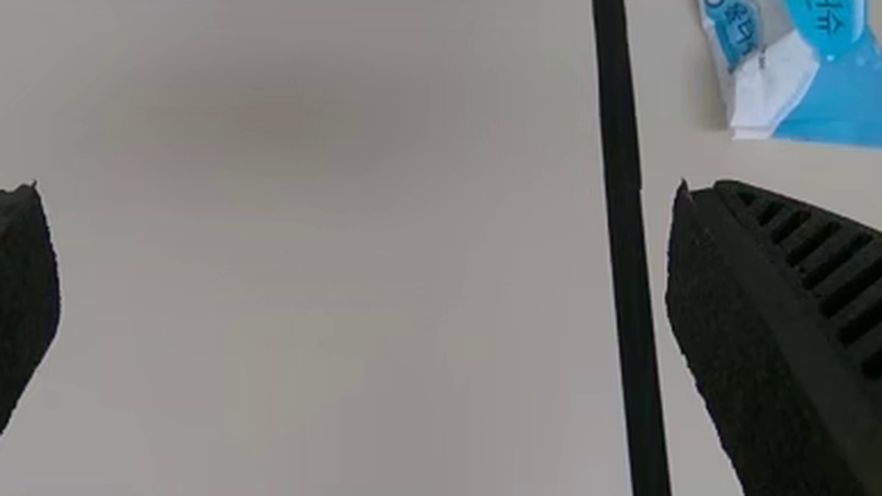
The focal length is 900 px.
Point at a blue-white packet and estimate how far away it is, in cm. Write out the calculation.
Location: (803, 67)
Endpoints: (714, 55), (867, 16)
Apparent size = sqrt((867 - 714)^2 + (55 - 16)^2) = 158 px
Physical size: about 7.8 cm
Depth = focal length * physical size / apparent size = 900 * 7.8 / 158 = 44.4 cm
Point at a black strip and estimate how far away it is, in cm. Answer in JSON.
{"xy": [640, 444], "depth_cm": 41.6}
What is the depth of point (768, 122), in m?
0.46
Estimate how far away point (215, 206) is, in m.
0.47
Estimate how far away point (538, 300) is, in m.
0.45
